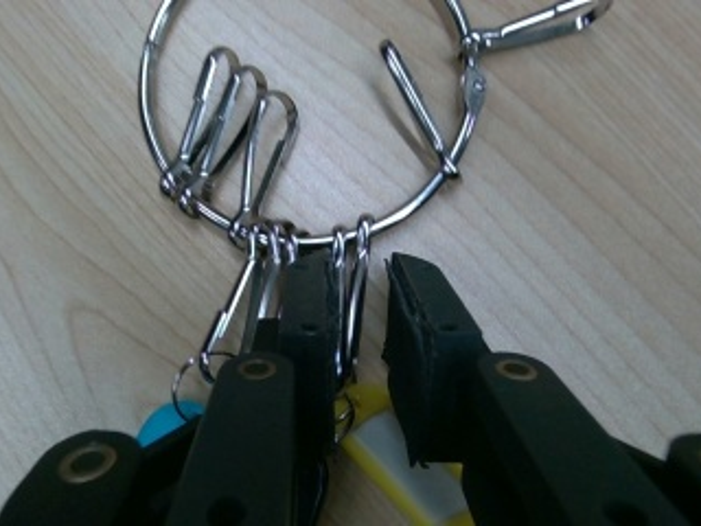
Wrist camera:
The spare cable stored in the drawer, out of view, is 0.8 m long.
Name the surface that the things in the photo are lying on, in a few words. A light wood-grain surface
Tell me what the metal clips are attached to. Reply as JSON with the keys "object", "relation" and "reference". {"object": "metal clips", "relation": "on", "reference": "large metal ring"}
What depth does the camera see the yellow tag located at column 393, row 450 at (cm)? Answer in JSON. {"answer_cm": 10.7}
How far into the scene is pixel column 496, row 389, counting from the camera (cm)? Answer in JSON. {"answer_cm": 6.6}
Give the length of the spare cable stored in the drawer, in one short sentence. The spare cable is 0.8 m long.
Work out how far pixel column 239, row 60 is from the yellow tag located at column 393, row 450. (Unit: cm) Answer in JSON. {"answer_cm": 10.2}
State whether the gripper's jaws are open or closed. The gripper's jaws are open.
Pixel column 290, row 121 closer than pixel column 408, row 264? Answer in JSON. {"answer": false}
